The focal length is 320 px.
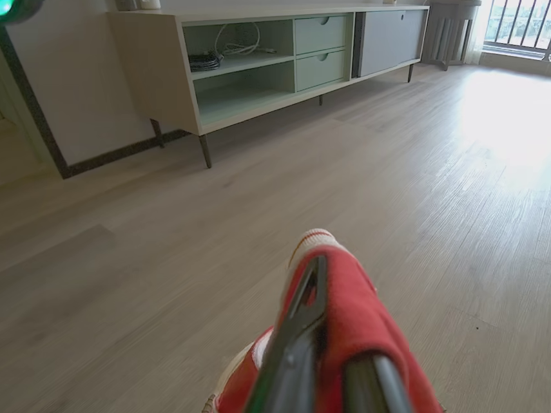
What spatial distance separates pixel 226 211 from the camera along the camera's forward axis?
105.0 centimetres

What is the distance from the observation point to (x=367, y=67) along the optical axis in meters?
1.766

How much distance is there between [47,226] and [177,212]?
0.389 metres

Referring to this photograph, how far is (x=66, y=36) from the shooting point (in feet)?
3.796

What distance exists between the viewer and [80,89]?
124.2cm

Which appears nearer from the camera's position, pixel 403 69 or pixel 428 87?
pixel 428 87

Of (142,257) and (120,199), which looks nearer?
(142,257)

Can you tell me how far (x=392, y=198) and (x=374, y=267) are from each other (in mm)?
343

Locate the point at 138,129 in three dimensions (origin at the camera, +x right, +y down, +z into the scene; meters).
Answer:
(-0.567, -0.320, 1.440)

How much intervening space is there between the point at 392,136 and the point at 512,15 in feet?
7.669

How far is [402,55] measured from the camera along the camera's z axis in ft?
6.527

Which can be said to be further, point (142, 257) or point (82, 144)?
point (82, 144)

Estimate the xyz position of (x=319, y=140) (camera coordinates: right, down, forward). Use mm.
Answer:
(203, -301, 1460)

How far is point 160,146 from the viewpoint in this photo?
4.985 feet

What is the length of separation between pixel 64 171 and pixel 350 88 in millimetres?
1703

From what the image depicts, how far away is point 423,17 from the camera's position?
2014 mm

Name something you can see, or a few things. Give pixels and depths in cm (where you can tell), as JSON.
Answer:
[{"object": "red garment", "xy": [365, 329]}, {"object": "long low cabinet", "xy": [276, 57], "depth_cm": 136.4}]

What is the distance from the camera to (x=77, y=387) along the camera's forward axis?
0.619 m
